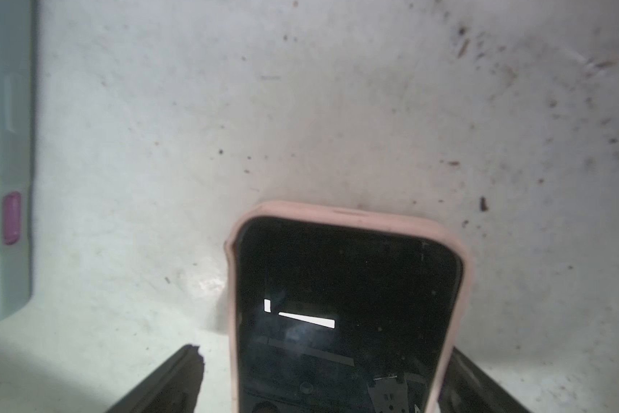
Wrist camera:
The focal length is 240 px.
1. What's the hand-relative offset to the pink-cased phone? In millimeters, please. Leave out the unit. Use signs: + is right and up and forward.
+25, +49, +3
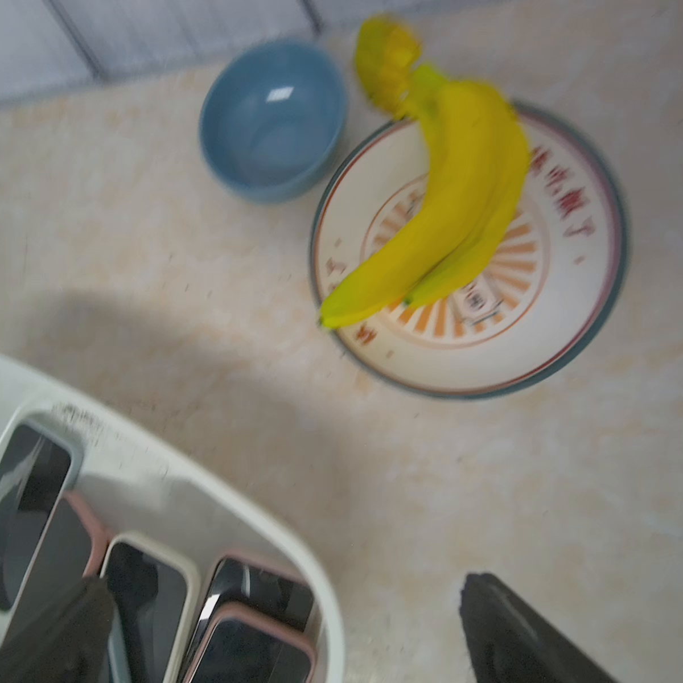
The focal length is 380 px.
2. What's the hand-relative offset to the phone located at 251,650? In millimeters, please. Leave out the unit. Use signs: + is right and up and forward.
-25, -182, +81
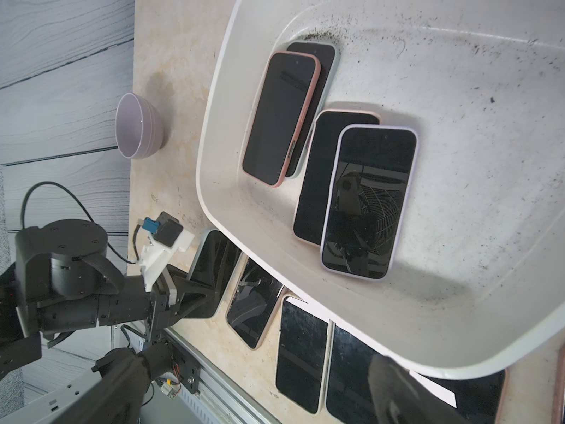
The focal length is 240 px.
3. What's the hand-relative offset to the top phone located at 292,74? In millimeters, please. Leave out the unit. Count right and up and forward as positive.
+39, +109, +273
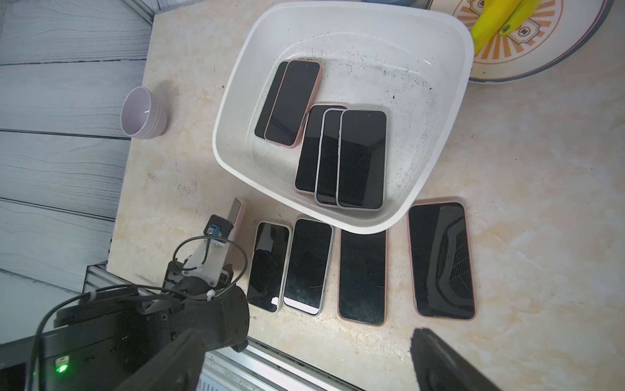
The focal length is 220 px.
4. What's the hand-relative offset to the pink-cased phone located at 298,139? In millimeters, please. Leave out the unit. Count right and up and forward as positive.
-23, +8, +350
